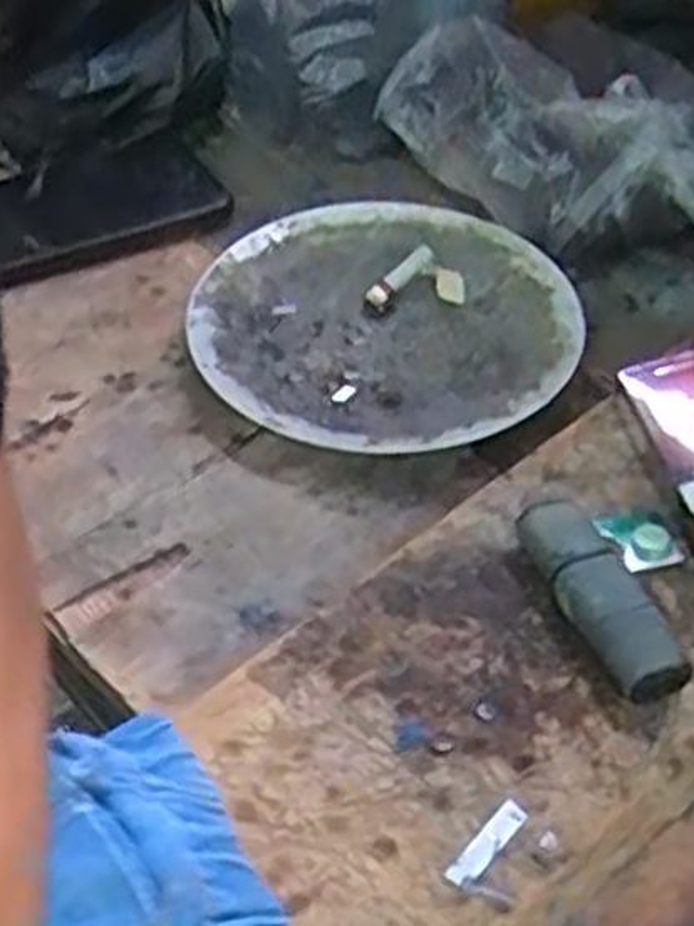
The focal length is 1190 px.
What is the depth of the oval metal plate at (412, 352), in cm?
54.3
